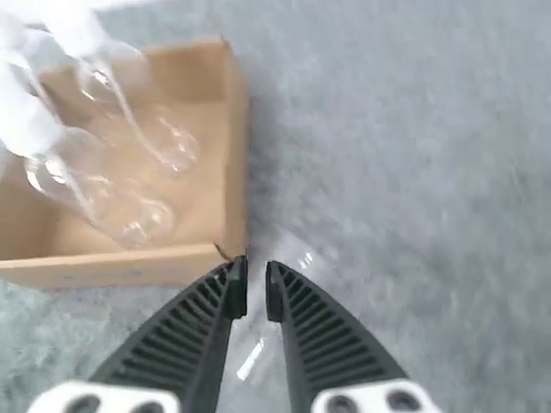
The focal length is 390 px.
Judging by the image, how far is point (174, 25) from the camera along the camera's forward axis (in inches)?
14.04

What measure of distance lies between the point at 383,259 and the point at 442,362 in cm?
6.2

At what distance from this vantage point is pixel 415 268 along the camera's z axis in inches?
8.84

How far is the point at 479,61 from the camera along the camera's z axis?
26.2 cm

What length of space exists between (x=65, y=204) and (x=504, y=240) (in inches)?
12.30

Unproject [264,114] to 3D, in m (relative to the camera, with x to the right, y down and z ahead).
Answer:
(-0.014, -0.070, 0.289)

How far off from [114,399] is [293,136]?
22.3cm

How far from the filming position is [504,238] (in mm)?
220

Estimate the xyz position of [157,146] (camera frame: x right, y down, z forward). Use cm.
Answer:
(-10.0, -4.9, 31.1)

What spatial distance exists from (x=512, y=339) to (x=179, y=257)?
7.09 inches

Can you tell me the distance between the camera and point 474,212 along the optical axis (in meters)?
0.228

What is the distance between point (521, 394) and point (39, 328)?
29.8 centimetres

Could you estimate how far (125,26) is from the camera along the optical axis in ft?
1.234

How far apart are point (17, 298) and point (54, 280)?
5.7cm

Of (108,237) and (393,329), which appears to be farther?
(108,237)

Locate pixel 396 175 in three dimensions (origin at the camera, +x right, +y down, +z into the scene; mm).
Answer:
(72, -20, 247)

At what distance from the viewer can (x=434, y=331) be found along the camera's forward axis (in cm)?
21.1

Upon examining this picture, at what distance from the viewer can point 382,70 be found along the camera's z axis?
10.92 inches

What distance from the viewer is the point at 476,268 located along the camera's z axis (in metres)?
0.217

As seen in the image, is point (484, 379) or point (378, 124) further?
point (378, 124)
